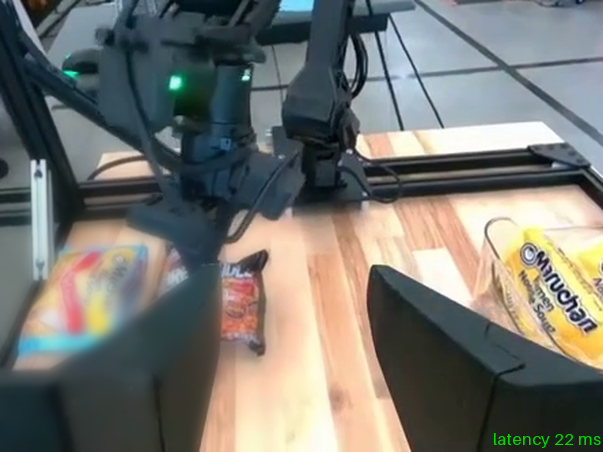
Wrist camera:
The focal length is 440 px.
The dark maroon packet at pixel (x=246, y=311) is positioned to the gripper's left.
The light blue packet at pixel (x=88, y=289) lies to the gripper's left.
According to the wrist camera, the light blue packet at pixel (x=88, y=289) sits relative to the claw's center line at 191 mm down.
